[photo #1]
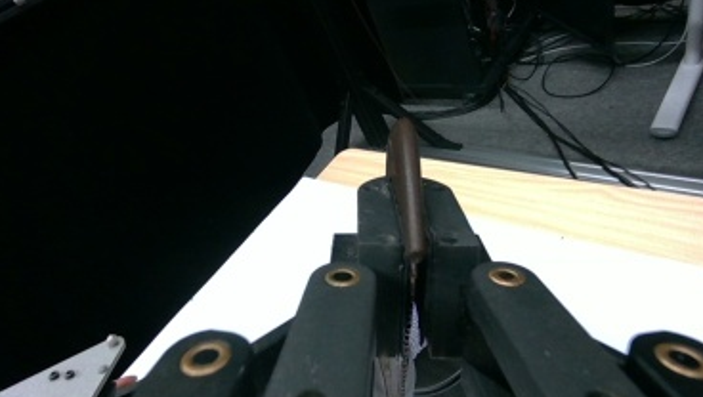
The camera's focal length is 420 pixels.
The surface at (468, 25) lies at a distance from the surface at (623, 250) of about 137.9 centimeters.
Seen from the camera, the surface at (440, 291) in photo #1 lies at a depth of 7.8 centimeters.
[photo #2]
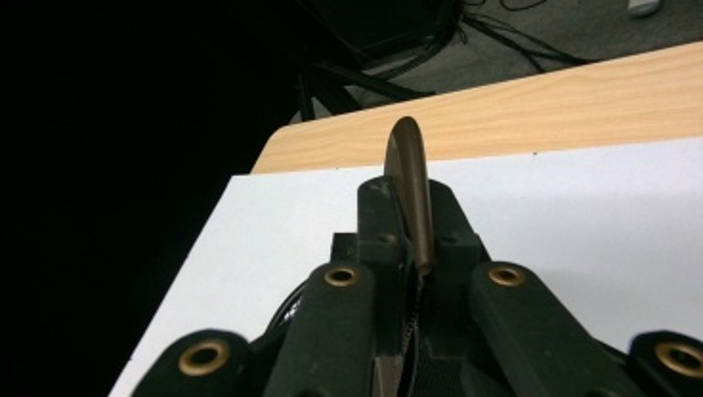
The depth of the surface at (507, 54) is 132.1 centimeters.
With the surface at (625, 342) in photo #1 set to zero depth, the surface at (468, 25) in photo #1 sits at 121.8 centimeters.
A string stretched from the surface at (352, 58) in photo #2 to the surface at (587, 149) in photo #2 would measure 144.5 centimeters.
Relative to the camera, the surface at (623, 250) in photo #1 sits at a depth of 36.7 centimeters.
